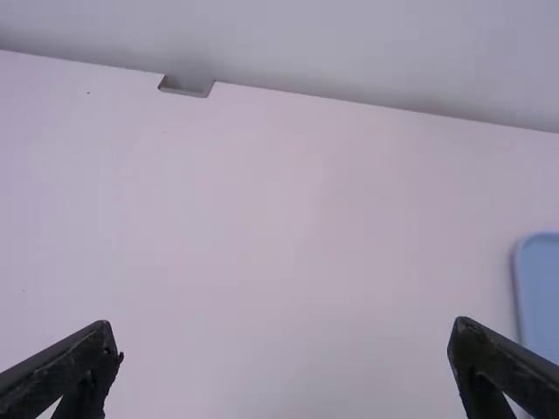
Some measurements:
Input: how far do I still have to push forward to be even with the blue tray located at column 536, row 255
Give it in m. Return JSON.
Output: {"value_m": 0.178}
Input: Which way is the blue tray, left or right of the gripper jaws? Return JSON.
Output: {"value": "right"}
